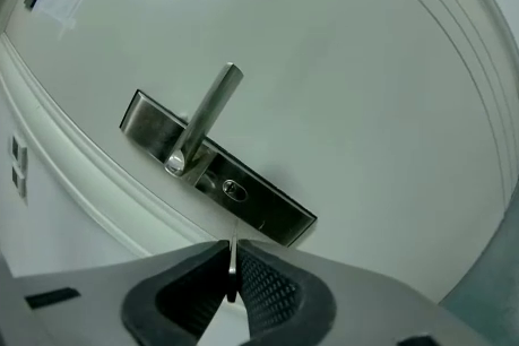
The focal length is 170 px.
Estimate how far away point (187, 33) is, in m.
0.20
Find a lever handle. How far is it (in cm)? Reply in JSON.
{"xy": [210, 120], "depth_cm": 16.9}
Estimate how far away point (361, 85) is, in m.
0.20
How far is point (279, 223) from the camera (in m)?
0.24
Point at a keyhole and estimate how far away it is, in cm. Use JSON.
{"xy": [234, 191], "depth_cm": 23.5}
